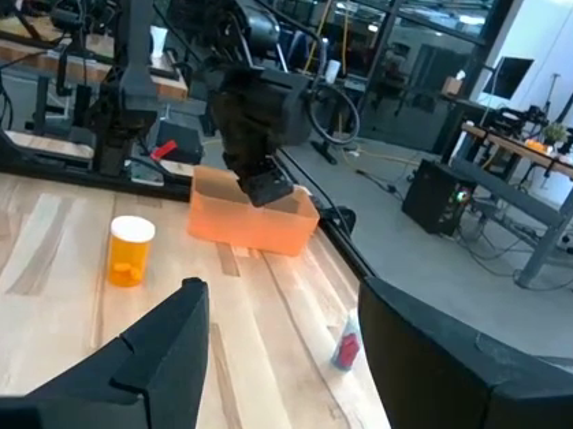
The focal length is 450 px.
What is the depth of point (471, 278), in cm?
289.3
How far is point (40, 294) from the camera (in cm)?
42.9
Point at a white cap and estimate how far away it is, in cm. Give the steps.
Location: (134, 228)
Endpoints: (111, 229), (155, 229)
Apparent span = 155 - 111 = 44 px
Actual span: about 4.5 cm
Distance = focal length * actual span / apparent span = 450 * 4.5 / 44 = 46.0 cm
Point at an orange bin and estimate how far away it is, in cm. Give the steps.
Location: (271, 228)
Endpoints: (192, 200), (317, 226)
Apparent span = sqrt((317 - 192)^2 + (226 - 200)^2) = 128 px
Actual span: about 17.5 cm
Distance = focal length * actual span / apparent span = 450 * 17.5 / 128 = 61.5 cm
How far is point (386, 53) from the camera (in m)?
4.99
